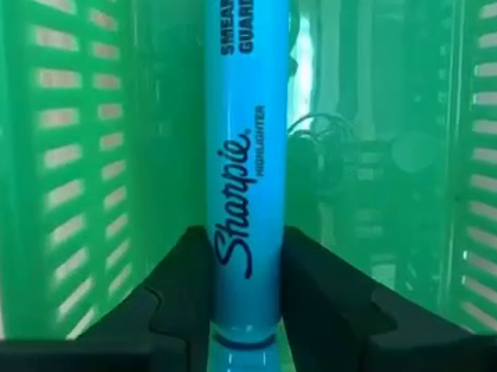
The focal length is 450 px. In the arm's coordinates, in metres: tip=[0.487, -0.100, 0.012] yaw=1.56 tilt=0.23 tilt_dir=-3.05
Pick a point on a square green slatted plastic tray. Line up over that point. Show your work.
Square green slatted plastic tray: pixel (102, 121)
Going straight down, the gripper lands at: (242, 240)
Gap right in the image ~ -0.037 m
Gap up in the image ~ 0.029 m
Image right, in the arm's axes = (cos(yaw), sin(yaw)) = (cos(1.56), sin(1.56)) = (0.011, 1.000)
Image up, in the arm's axes = (-sin(yaw), cos(yaw)) = (-1.000, 0.011)
Move = gap right * image right + gap up * image up = -0.037 * (0.011, 1.000) + 0.029 * (-1.000, 0.011) = (-0.029, -0.037) m
Goal = tip + move = (0.487, -0.100) + (-0.029, -0.037) = (0.458, -0.137) m
Distance to move = sqrt((-0.029)**2 + (-0.037)**2) = 0.047 m
Already lined up (within 0.02 m)? 0.047 >= 0.02, so no
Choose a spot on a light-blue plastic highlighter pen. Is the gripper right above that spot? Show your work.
Light-blue plastic highlighter pen: pixel (249, 133)
Going straight down, the gripper lands at: (242, 240)
Gap right in the image ~ 0.000 m
Gap up in the image ~ 0.027 m
Image right, in the arm's axes = (cos(yaw), sin(yaw)) = (cos(1.56), sin(1.56)) = (0.011, 1.000)
Image up, in the arm's axes = (-sin(yaw), cos(yaw)) = (-1.000, 0.011)
Move = gap right * image right + gap up * image up = 0.000 * (0.011, 1.000) + 0.027 * (-1.000, 0.011) = (-0.027, 0.000) m
Goal = tip + move = (0.487, -0.100) + (-0.027, 0.000) = (0.460, -0.100) m
Distance to move = sqrt((-0.027)**2 + 0.000**2) = 0.027 m
Lined up (within 0.02 m)? 0.027 >= 0.02, so no
